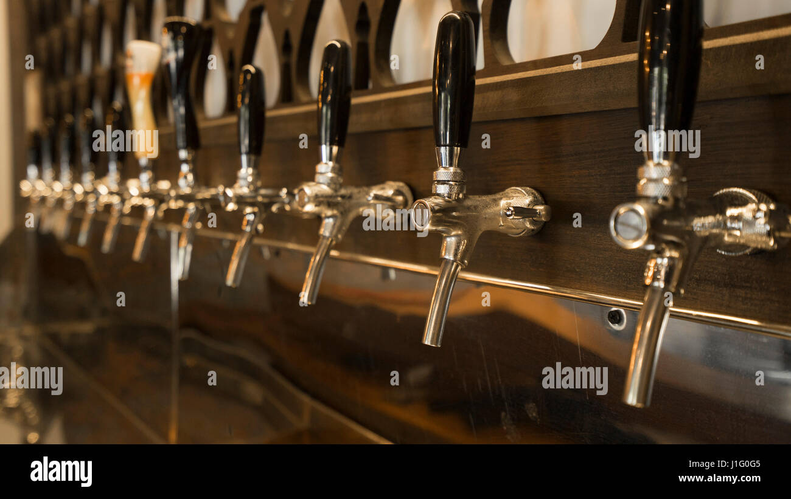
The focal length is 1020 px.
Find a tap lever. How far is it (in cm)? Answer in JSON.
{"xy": [452, 100], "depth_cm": 63.7}
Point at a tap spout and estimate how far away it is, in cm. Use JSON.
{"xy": [650, 327], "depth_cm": 51.9}
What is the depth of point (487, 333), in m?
0.771
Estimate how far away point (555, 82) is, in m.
0.678
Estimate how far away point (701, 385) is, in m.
0.627
